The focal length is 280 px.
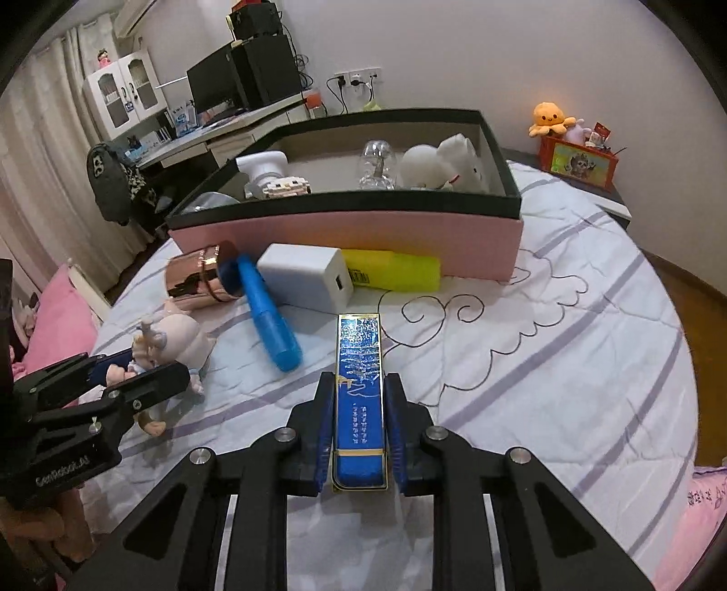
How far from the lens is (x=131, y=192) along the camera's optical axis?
3.818 ft

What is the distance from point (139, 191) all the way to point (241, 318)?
1790 mm

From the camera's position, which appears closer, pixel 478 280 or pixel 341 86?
pixel 478 280

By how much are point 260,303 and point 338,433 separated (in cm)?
9.6

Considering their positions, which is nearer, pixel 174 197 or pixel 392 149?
pixel 392 149

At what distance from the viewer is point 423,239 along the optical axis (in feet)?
0.506

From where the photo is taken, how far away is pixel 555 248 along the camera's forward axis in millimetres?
166

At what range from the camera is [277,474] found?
2.39 inches

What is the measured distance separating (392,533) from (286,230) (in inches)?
7.14

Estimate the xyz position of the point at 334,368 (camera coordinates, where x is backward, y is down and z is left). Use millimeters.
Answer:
(-147, 30, 13)

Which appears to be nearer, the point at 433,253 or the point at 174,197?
the point at 433,253

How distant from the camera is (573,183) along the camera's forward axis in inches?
29.34

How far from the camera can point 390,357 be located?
0.475 ft

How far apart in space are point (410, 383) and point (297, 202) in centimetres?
12.2

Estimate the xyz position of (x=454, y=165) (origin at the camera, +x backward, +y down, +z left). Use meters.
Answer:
(-0.188, -0.114, -0.075)

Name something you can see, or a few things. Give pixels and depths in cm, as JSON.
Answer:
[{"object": "doll", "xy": [177, 337], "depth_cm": 13.3}, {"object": "yellow case", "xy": [395, 273], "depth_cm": 16.1}, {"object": "pink box", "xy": [346, 227], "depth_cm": 16.3}]

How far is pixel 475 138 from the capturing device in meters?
0.268

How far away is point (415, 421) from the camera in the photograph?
0.273ft
